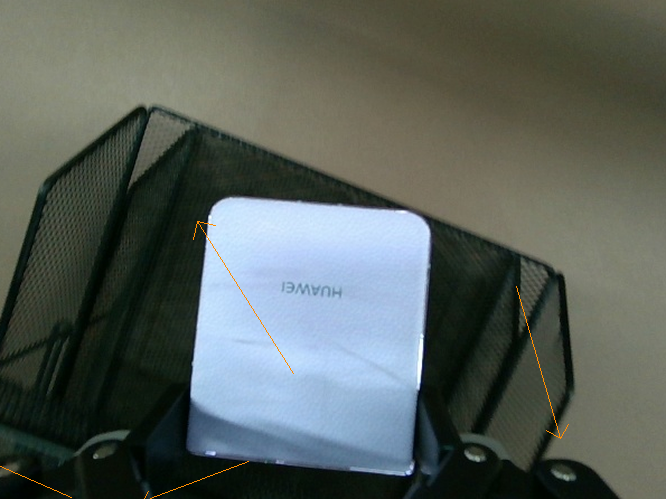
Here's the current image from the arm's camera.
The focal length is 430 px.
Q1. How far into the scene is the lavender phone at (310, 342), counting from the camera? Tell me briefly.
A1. Maybe 5.6 inches.

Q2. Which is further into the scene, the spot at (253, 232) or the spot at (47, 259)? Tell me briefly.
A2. It's the spot at (47, 259).

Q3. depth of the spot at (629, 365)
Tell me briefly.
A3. The depth is 12.4 inches.

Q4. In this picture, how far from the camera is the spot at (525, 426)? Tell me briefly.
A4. About 8.2 inches from the camera.

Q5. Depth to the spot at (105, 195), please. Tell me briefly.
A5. That's 8.8 inches.

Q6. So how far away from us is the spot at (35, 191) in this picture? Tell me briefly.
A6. Estimated at 12.3 inches.

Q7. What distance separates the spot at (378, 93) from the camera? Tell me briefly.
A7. It's roughly 11.7 inches from the lens.

